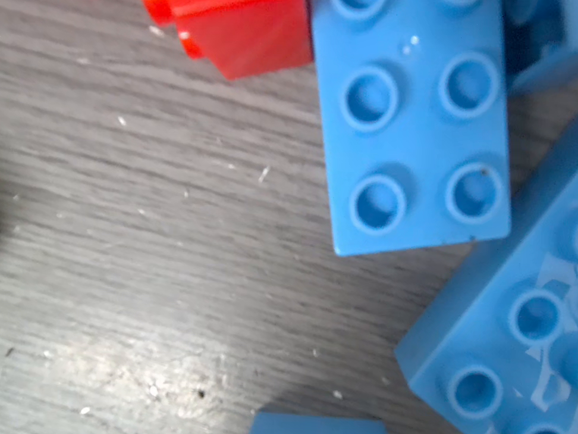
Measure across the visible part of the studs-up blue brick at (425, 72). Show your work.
Physical size ≈ 2.9 cm
Opposite edges: (318, 78), (503, 69)
Size in the image = √((503 − 318)² + (78 − 69)²) = 185 px
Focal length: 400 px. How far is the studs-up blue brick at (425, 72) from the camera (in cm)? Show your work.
Depth = focal length × physical size / size in the image = 400 × 2.9 / 185 = 6.3 cm
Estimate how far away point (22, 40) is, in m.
0.088
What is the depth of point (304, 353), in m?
0.095
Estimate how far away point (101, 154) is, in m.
0.091
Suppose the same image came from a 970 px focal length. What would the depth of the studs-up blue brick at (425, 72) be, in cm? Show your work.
Depth = focal length × physical size / size in the image = 970 × 2.9 / 185 = 15.2 cm
